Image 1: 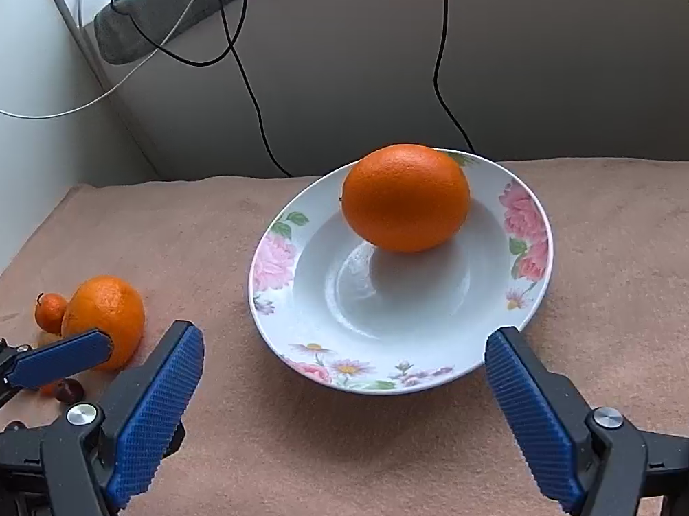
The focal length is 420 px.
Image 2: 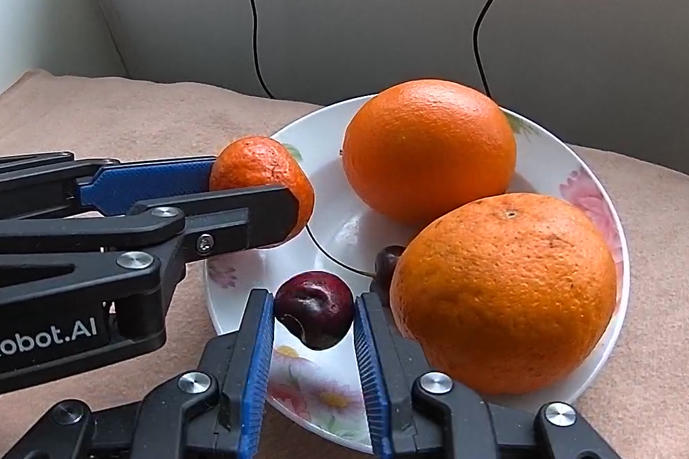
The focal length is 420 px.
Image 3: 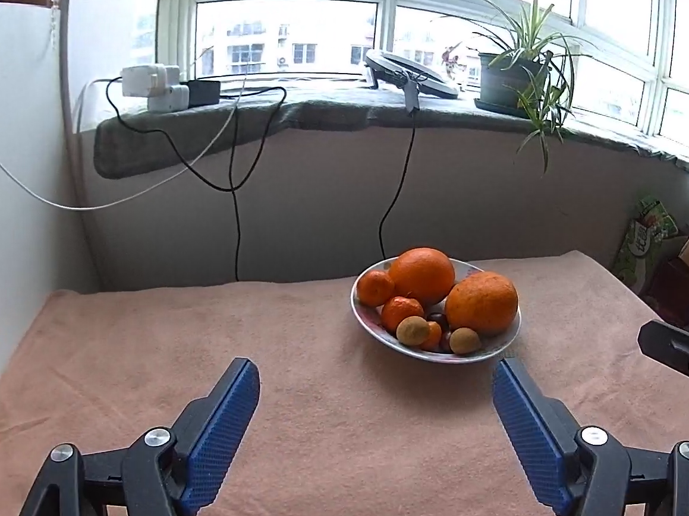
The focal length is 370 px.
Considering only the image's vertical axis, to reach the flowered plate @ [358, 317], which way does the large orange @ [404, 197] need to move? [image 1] down
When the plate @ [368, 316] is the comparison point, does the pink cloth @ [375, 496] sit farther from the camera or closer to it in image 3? closer
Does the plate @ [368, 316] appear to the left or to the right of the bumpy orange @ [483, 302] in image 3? left
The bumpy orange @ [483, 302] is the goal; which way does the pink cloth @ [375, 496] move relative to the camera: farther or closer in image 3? farther
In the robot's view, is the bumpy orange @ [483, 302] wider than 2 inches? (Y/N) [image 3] Y
